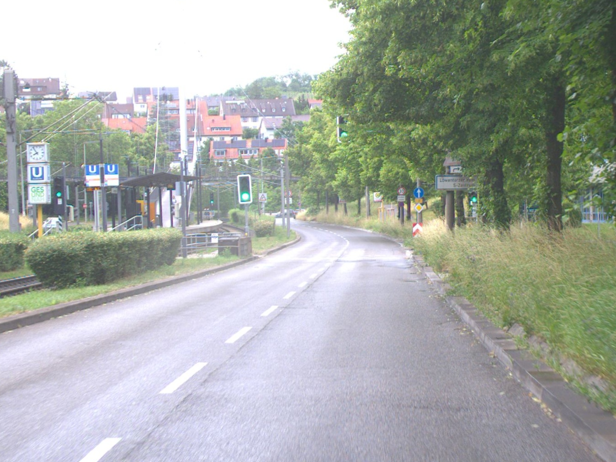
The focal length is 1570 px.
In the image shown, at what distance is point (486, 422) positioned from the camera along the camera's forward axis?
12.5m

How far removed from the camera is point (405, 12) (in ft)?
77.1

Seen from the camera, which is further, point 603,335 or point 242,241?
point 242,241

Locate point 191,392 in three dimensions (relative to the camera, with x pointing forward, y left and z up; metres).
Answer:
(14.61, 1.09, -1.49)

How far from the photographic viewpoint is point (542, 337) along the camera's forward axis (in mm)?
18211

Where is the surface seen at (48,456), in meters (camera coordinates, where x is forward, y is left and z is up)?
(10.55, 1.74, -1.50)

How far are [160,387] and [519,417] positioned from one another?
3.93m

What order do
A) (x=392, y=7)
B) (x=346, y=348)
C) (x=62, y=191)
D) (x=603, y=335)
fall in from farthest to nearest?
(x=62, y=191) → (x=392, y=7) → (x=346, y=348) → (x=603, y=335)

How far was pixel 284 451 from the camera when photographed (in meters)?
10.9

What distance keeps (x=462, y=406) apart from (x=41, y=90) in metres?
44.9

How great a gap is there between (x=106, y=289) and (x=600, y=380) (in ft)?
67.7

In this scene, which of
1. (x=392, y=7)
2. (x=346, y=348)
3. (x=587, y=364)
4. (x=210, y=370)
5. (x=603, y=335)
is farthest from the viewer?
(x=392, y=7)

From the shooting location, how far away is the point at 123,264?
3847 cm

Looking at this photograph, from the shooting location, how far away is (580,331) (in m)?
14.7

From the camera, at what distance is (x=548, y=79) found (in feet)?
77.7

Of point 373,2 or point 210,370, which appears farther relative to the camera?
point 373,2

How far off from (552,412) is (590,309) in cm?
160

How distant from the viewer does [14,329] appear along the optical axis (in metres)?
21.8

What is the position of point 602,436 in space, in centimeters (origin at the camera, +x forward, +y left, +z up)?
(1074, -202, -140)

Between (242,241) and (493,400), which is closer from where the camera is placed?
(493,400)

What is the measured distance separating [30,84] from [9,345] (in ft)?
122

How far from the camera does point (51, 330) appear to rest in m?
22.9

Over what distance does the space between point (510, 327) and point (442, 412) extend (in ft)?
27.4
